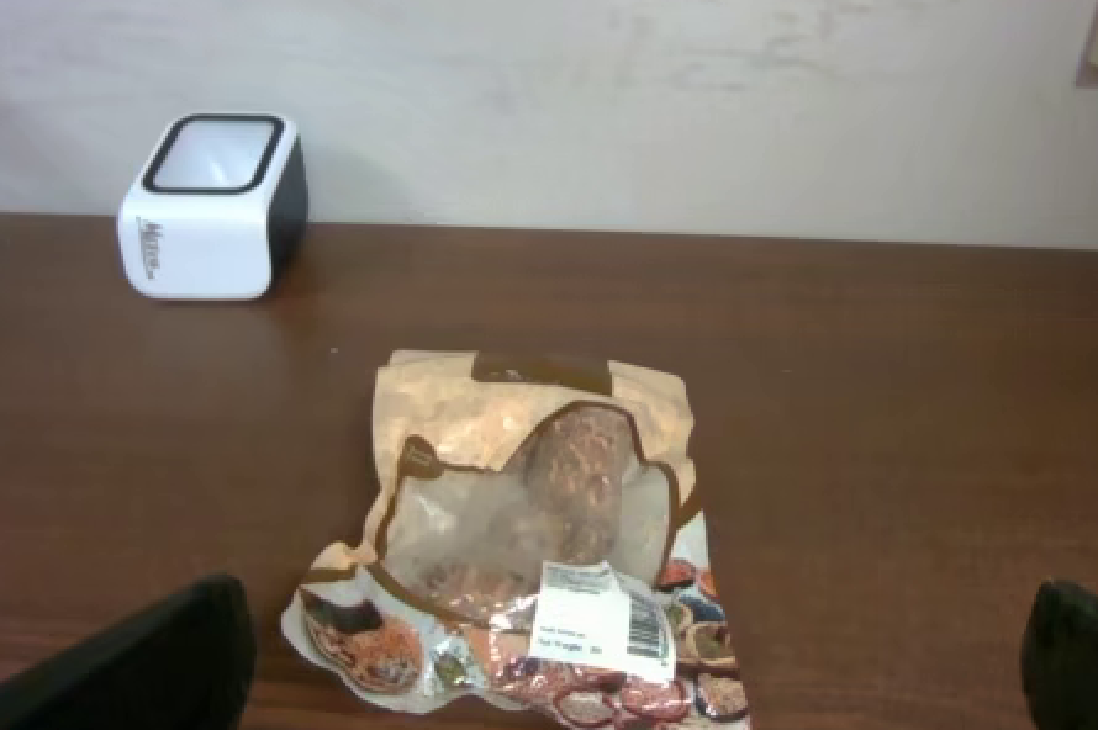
### If I want to set a napkin beside the beige pouch on the side away from the white barcode scanner, which side of the beige pouch is that in the image, right or left?
right

### If I crop a thin strip at a time from the left side, which of the beige pouch or the white barcode scanner stays in the picture longer?
the beige pouch

